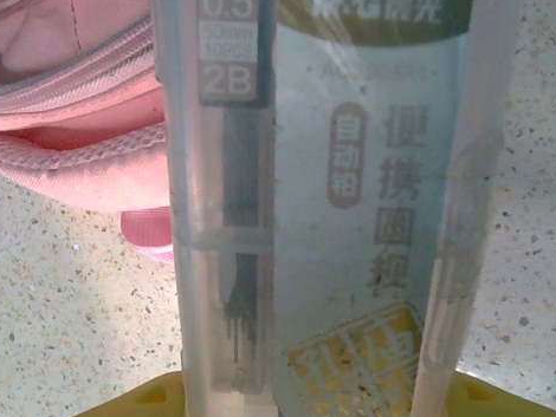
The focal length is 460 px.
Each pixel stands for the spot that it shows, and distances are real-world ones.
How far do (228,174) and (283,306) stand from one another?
22mm

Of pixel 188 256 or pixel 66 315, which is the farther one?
pixel 66 315

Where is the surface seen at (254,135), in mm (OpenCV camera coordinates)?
(-3, -10, 67)

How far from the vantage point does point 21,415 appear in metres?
0.279

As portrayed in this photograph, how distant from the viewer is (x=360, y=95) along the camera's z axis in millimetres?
64

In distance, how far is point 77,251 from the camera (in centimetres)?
25.1

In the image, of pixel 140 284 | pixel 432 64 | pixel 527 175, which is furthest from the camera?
pixel 140 284

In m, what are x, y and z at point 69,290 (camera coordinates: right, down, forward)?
(-0.113, 0.044, 0.256)

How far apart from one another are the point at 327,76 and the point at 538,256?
0.150m

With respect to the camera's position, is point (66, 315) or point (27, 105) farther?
point (66, 315)

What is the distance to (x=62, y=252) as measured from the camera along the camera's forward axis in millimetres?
255

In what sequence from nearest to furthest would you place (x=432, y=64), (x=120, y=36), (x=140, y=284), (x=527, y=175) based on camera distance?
(x=432, y=64) < (x=120, y=36) < (x=527, y=175) < (x=140, y=284)

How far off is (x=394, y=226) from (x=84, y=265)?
0.220m

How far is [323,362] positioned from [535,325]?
142 millimetres

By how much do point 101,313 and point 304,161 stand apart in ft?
0.712

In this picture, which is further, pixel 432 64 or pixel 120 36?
pixel 120 36

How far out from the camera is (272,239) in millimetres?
71

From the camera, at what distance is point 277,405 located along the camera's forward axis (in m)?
0.077

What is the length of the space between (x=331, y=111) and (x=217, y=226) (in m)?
0.024

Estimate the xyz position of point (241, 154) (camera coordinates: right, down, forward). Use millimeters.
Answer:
(-5, -8, 69)

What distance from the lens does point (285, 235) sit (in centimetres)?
7.0

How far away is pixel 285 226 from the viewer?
0.070 meters

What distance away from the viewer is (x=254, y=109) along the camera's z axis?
0.067m
